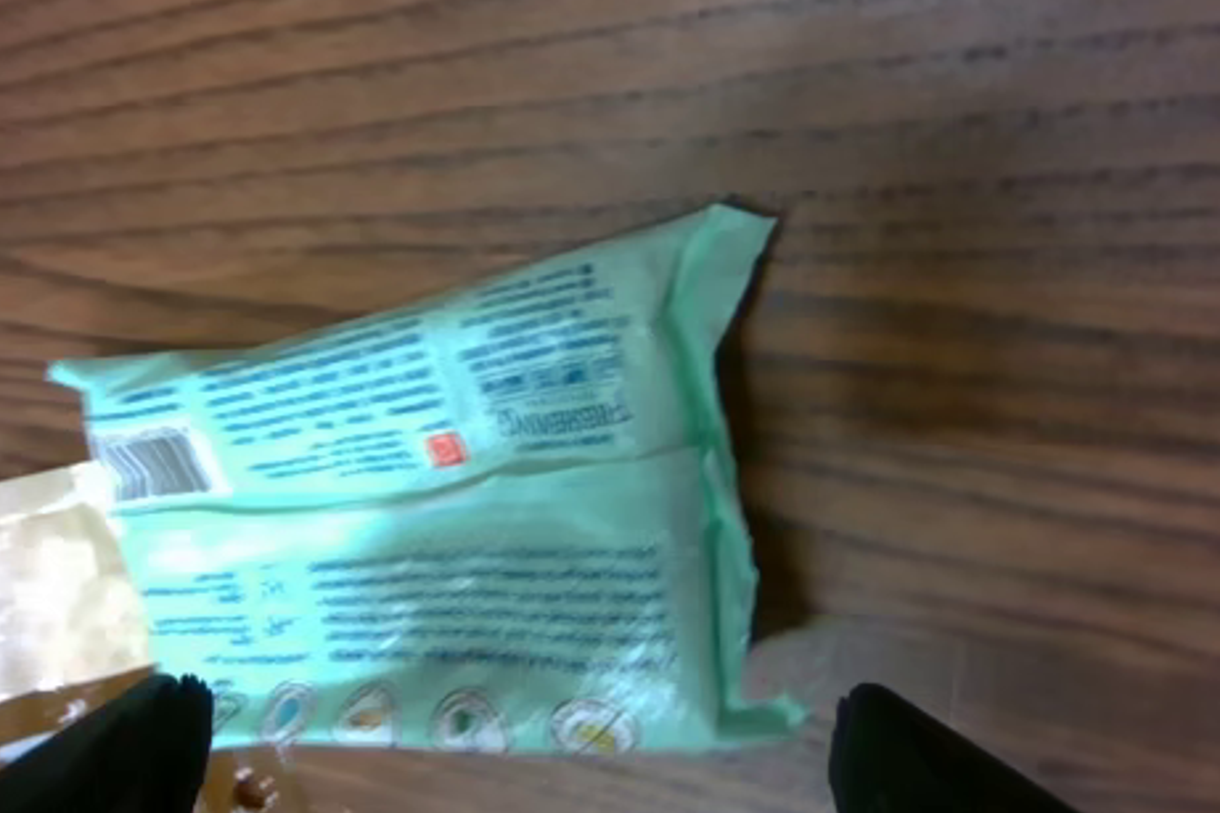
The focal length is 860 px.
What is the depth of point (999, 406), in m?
0.121
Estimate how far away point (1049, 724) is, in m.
0.129
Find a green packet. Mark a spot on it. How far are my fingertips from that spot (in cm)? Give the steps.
Where the fingertips would meet: at (520, 725), depth ≈ 9.5 cm
Green packet: at (432, 530), depth ≈ 13.1 cm
Ahead = object depth - fingertip depth = 13.1 - 9.5 = 3.6 cm
Right of the fingertips ≈ -1.3 cm
Down from the fingertips ≈ -1.6 cm
Straight-line distance = √(ahead² + right² + down²) = √(3.6² + (-1.3)² + (-1.6)²) = 4.1 cm
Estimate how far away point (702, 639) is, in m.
0.119
